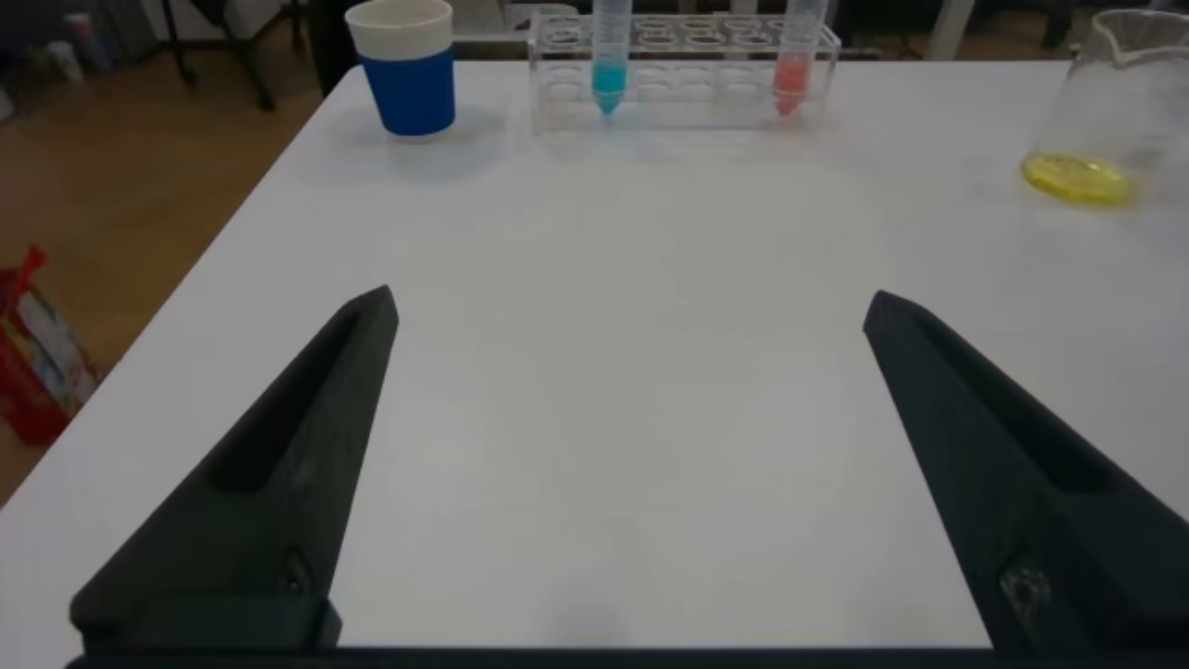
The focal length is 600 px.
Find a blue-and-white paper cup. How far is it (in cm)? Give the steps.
Position in the image: (402, 34)
Opposite edges: (366, 71), (451, 69)
Size in the image = sqrt((451 - 366)^2 + (71 - 69)^2) = 85 px
Physical size ≈ 6.3 cm
Depth = focal length * physical size / size in the image = 600 * 6.3 / 85 = 44.5 cm
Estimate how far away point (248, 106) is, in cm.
228.2
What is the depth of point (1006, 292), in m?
0.35
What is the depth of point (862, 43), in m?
2.83
